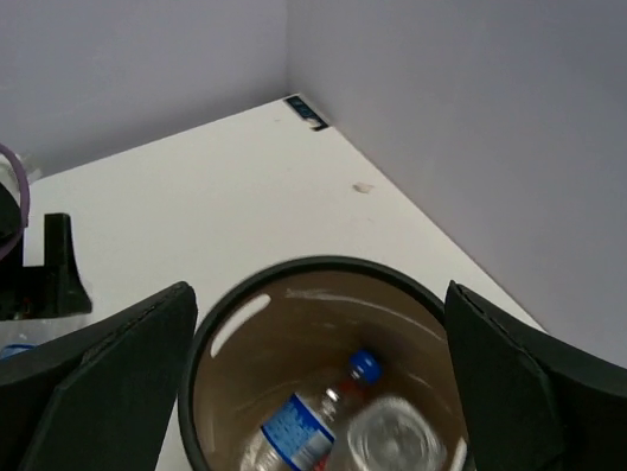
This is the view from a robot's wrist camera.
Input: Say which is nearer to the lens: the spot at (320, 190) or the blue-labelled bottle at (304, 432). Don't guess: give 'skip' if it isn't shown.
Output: the blue-labelled bottle at (304, 432)
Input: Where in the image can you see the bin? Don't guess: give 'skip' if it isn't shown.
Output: (315, 267)
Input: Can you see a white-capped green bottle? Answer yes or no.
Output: no
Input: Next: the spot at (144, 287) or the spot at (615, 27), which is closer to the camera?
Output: the spot at (615, 27)
